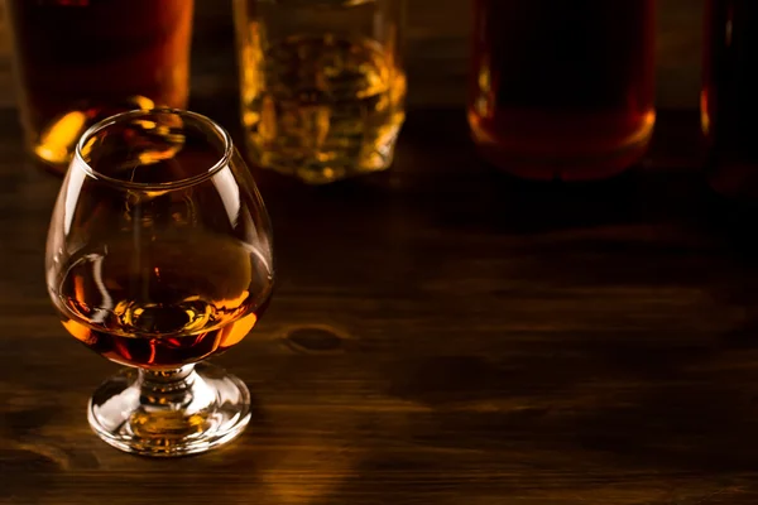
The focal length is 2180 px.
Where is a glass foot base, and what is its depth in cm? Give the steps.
Position in the image: (169, 410)
Edges: (89, 414), (249, 405)
Size in the image = √((249 - 89)² + (414 - 405)²) = 160 px
Actual size ≈ 6.3 cm
Depth = focal length · actual size / size in the image = 2180 · 6.3 / 160 = 85.8 cm
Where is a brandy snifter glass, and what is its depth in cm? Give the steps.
Position in the image: (162, 275)
Edges: (152, 111), (172, 455)
Size in the image = √((172 - 152)² + (455 - 111)²) = 345 px
Actual size ≈ 13.4 cm
Depth = focal length · actual size / size in the image = 2180 · 13.4 / 345 = 84.7 cm
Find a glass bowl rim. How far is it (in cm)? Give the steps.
Position in the image: (162, 184)
Edges: (75, 152), (233, 148)
Size in the image = √((233 - 75)² + (152 - 148)²) = 158 px
Actual size ≈ 5.9 cm
Depth = focal length · actual size / size in the image = 2180 · 5.9 / 158 = 81.4 cm
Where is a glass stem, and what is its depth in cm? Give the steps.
Position in the image: (167, 388)
Edges: (140, 392), (195, 384)
Size in the image = √((195 - 140)² + (392 - 384)²) = 56 px
Actual size ≈ 2.2 cm
Depth = focal length · actual size / size in the image = 2180 · 2.2 / 56 = 85.6 cm
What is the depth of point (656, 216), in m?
0.987
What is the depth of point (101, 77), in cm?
99.1
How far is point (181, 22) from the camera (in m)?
1.009
